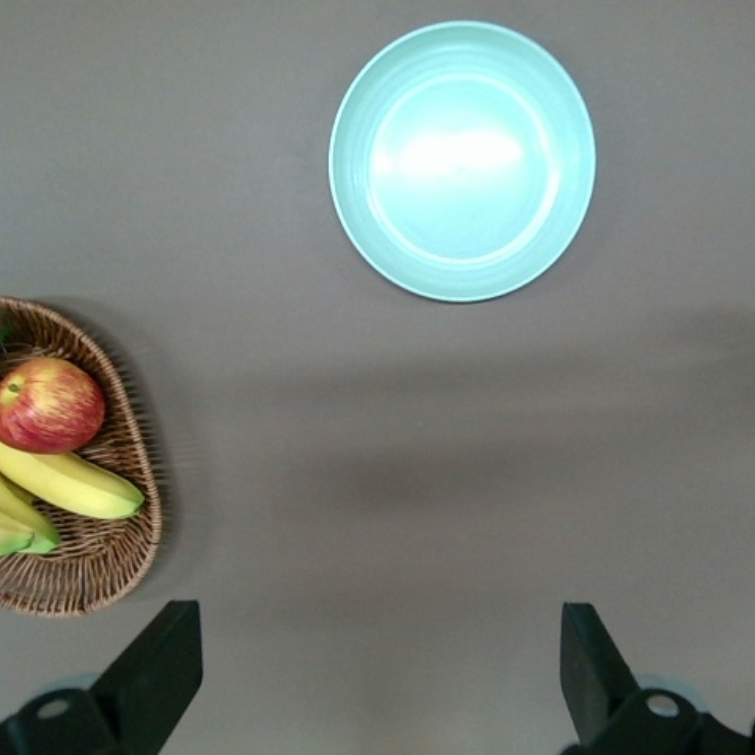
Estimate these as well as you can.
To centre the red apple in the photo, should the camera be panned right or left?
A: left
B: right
A
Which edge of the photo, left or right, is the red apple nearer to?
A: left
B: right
A
